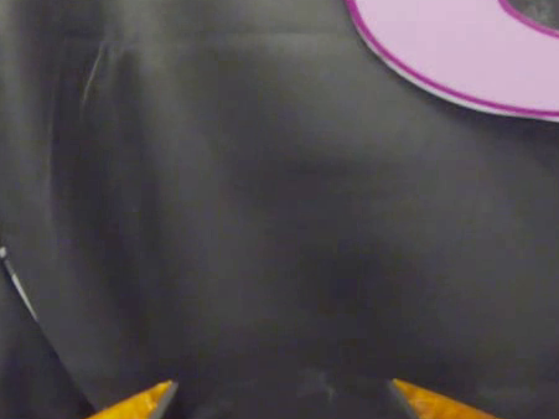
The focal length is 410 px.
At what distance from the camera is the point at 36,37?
0.216 m

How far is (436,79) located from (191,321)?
28.3 cm

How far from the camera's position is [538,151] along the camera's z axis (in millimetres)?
255

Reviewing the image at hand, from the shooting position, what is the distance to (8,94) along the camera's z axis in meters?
0.227

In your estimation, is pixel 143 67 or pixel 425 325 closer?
pixel 143 67

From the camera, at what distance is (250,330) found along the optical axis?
32.3 cm

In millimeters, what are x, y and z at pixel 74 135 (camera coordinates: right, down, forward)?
(-144, -61, 257)

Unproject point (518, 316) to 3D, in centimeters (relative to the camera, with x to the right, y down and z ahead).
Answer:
(21.1, 10.6, 30.2)

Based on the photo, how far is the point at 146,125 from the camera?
27.8cm

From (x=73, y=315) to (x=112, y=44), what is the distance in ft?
0.813

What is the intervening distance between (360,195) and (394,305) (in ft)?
0.364

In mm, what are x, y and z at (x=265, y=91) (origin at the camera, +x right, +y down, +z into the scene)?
(-10, -94, 271)

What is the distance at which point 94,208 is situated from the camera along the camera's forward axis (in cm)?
28.2

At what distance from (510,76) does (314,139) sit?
150 millimetres

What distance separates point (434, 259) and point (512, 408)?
19.4cm

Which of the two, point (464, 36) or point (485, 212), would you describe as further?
point (485, 212)

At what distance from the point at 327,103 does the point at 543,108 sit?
157mm

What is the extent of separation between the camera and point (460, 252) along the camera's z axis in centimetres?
30.3

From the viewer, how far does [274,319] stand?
0.323 metres

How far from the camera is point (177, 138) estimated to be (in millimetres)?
287

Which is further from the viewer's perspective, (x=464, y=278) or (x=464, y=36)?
(x=464, y=278)
